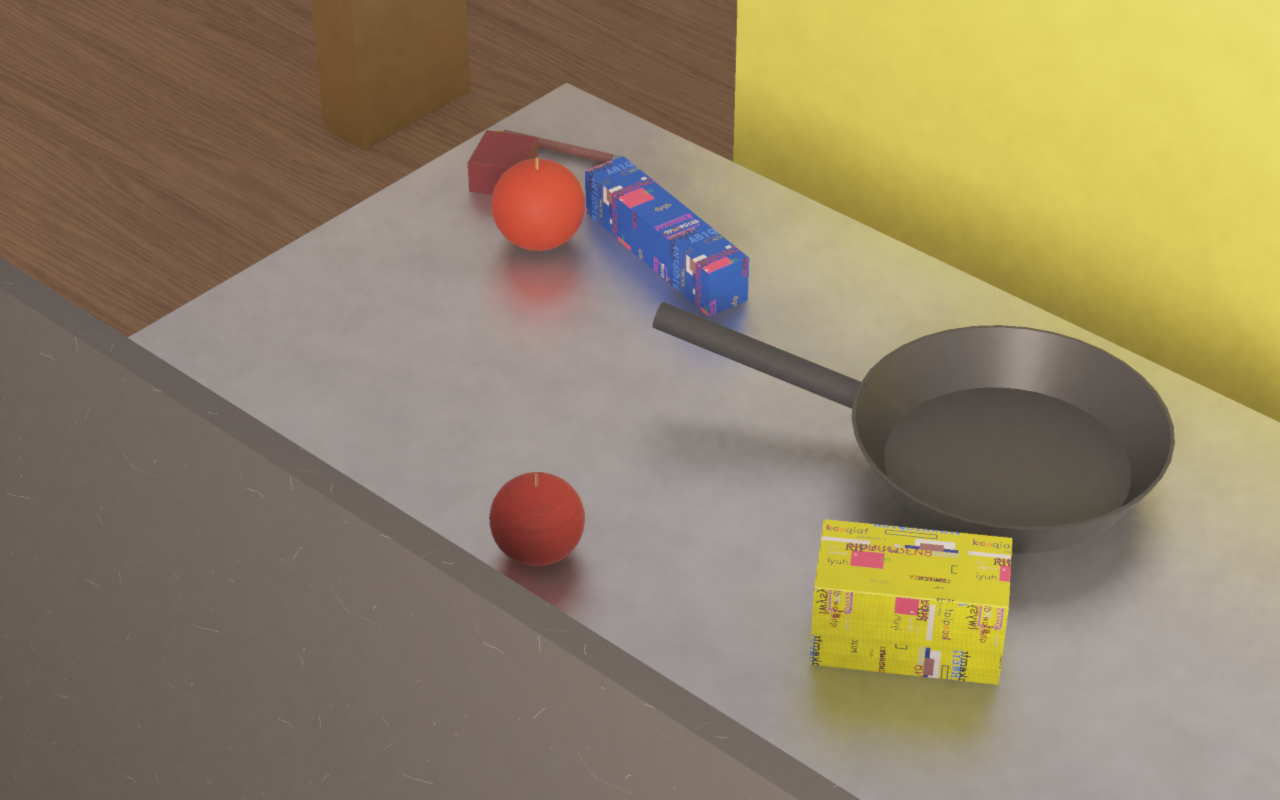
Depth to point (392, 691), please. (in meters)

about 1.41 metres

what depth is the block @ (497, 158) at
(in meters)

about 2.12 metres

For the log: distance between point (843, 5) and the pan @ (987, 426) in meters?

about 0.63 metres

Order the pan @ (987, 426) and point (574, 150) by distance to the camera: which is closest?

the pan @ (987, 426)

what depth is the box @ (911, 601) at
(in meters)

about 1.63 metres

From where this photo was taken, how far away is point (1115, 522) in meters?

about 1.79 metres

